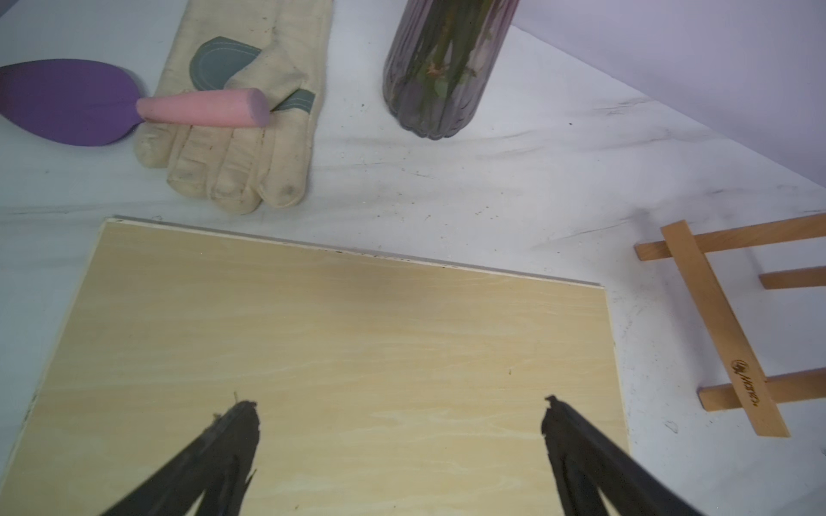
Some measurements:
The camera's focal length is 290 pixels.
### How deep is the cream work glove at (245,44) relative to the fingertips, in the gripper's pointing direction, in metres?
0.27 m

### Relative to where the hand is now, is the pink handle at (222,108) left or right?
Left

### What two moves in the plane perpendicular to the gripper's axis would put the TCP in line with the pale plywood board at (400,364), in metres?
Left by 0.01 m / down by 0.10 m

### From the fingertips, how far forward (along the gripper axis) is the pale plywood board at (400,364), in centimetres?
12 cm

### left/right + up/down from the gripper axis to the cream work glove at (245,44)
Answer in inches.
Left by 6 in / up by 5 in

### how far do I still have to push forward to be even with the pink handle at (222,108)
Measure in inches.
7 in

